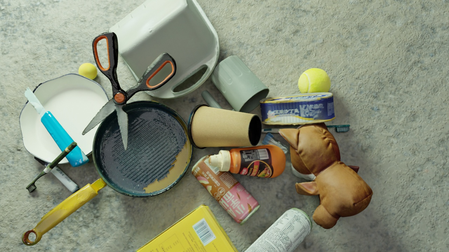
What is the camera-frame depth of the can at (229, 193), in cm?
64.1
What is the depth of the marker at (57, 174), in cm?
69.8
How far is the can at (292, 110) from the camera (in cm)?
64.3
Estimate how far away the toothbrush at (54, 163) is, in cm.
66.4
